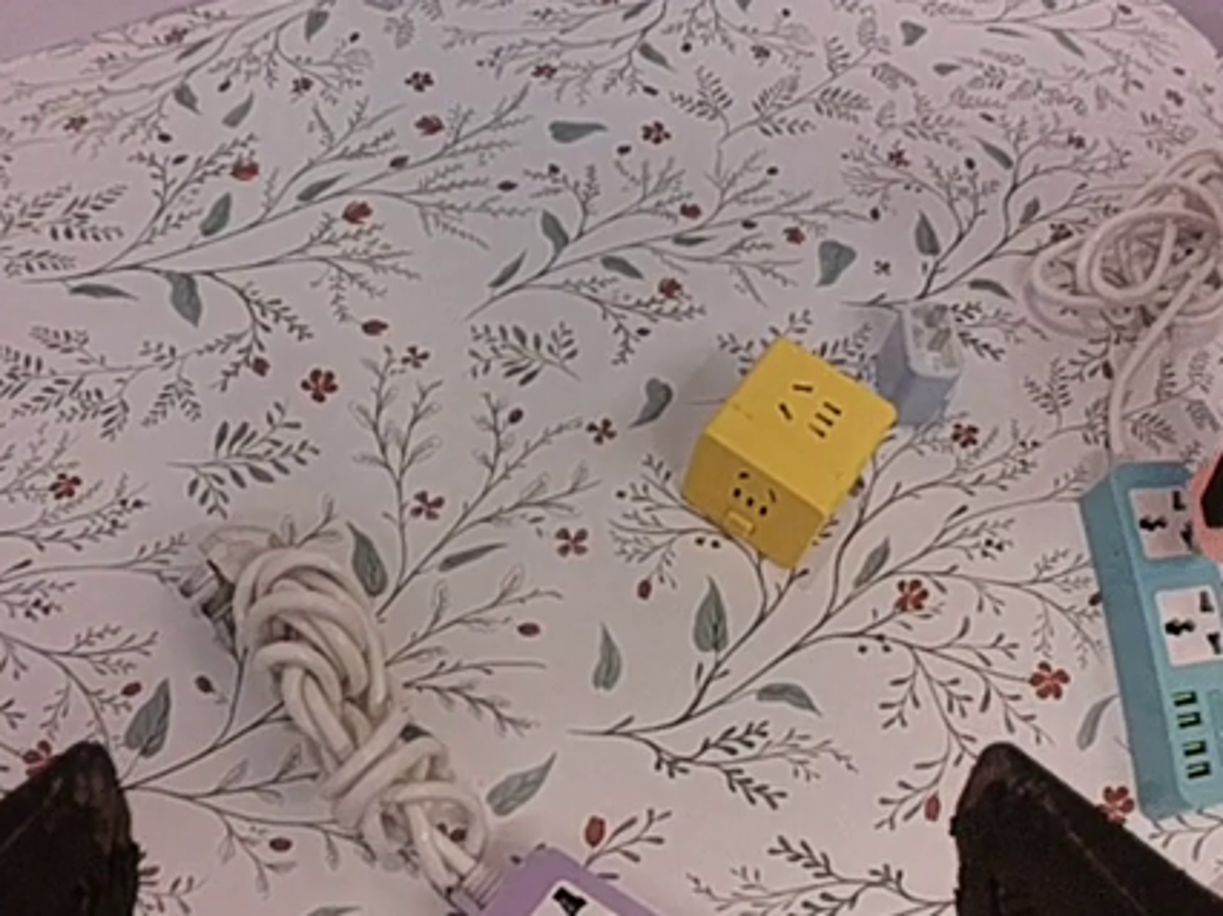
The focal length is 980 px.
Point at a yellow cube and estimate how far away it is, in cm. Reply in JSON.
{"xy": [788, 446], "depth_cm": 35.9}
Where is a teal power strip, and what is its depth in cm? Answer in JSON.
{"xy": [1184, 681], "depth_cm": 32.5}
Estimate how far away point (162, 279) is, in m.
0.474
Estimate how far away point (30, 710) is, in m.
0.342
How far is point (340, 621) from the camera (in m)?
0.319
